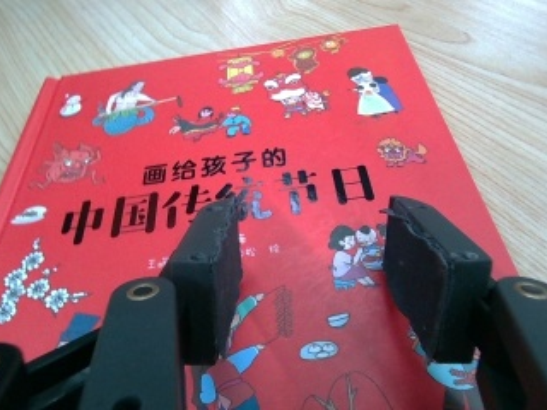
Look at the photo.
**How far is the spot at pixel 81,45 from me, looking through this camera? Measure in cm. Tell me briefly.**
22.1 centimeters.

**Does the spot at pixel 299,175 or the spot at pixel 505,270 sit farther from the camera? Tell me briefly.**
My answer is the spot at pixel 299,175.

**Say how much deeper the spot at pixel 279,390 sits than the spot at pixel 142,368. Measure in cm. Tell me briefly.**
It's 4.3 centimeters farther away.

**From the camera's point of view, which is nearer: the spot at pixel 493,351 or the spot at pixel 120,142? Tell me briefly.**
The spot at pixel 493,351 is the nearer one.

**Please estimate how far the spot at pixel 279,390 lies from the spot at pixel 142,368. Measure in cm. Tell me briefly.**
It's about 5.3 centimeters.

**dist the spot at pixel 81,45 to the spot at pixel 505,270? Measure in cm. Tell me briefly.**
The distance is about 24.2 centimeters.

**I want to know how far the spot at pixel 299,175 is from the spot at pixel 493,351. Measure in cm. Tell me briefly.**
Somewhere around 8.2 centimeters.

